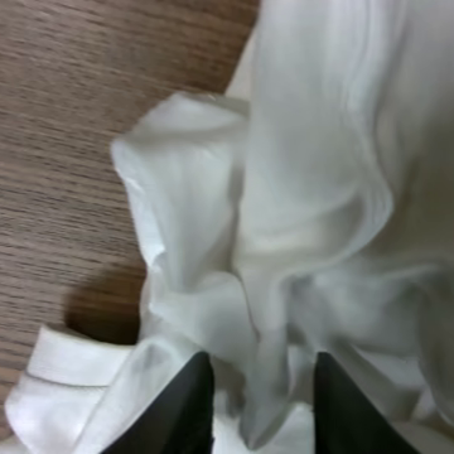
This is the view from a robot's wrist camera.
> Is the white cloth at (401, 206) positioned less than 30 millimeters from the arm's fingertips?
No
